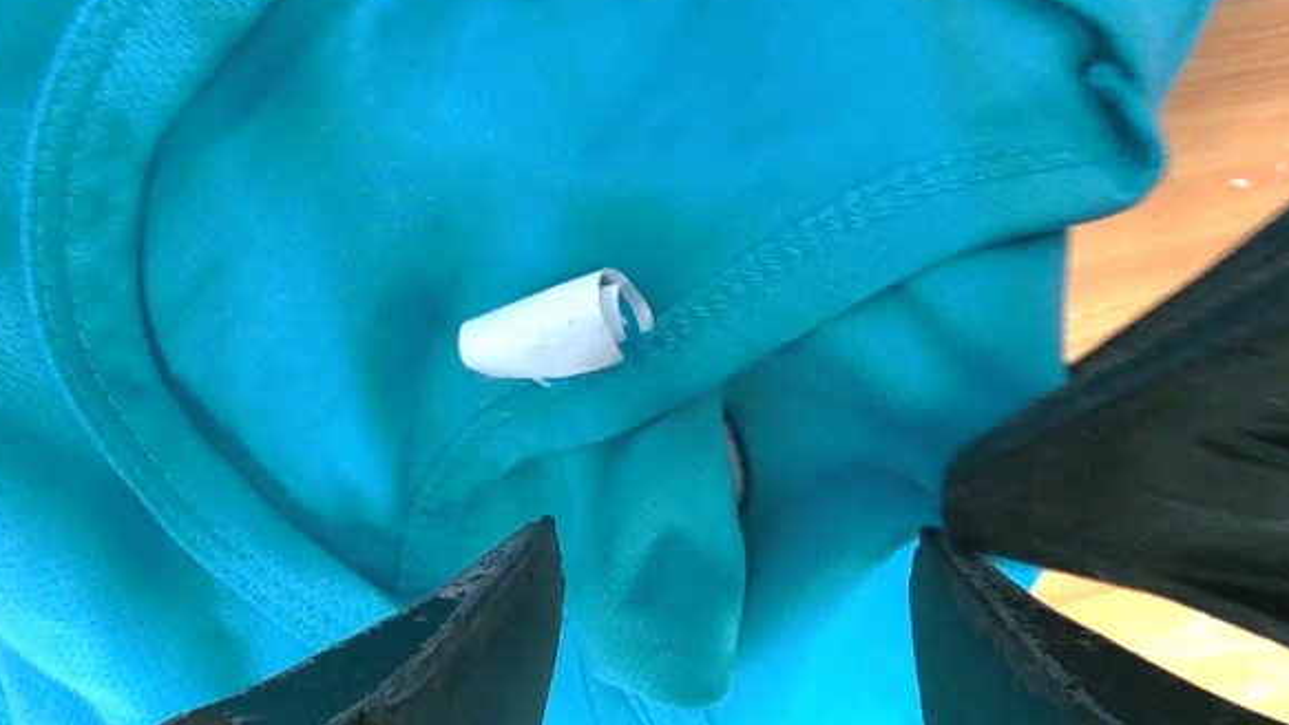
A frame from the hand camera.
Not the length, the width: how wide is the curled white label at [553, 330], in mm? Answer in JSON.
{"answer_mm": 13}
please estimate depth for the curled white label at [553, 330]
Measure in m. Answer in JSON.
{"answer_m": 0.134}
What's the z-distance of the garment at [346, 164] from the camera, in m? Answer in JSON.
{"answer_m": 0.147}
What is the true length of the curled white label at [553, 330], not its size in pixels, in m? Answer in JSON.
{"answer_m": 0.028}
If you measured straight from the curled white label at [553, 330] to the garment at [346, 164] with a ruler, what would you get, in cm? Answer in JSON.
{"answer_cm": 4.6}
